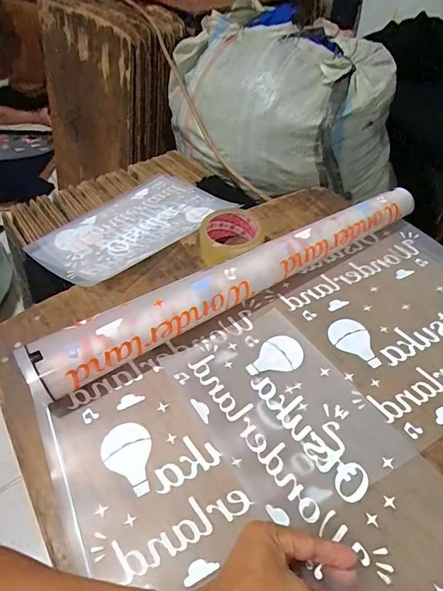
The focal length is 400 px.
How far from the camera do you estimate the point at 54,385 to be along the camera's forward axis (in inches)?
16.62

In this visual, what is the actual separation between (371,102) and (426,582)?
67.0 cm

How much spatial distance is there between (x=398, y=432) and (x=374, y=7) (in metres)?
1.28

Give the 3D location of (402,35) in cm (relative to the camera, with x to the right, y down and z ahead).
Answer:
(48.6, -69.9, 106.7)

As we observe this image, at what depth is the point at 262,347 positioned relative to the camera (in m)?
0.49

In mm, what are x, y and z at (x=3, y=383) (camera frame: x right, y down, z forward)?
(-257, 104, 468)

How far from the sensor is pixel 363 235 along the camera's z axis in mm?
605

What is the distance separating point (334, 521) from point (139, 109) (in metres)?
0.98

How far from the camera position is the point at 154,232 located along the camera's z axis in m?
0.67

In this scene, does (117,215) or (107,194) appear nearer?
(117,215)

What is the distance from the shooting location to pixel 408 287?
55.3 centimetres

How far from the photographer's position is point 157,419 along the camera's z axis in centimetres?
42.6

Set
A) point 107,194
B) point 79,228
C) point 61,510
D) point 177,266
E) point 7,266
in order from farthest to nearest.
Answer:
point 7,266 → point 107,194 → point 79,228 → point 177,266 → point 61,510

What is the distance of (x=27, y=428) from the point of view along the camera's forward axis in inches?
16.57

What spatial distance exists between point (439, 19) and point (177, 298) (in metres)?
1.08

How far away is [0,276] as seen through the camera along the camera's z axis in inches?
56.00

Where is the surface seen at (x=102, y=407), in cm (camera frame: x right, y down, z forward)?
(-13.1, 12.3, 43.8)

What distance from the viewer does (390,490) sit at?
14.64 inches

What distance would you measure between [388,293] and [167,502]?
0.38m

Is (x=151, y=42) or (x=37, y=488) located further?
(x=151, y=42)

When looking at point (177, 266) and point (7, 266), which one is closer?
point (177, 266)

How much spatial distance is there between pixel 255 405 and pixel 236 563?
6.60 inches

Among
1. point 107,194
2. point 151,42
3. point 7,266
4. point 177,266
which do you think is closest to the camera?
point 177,266
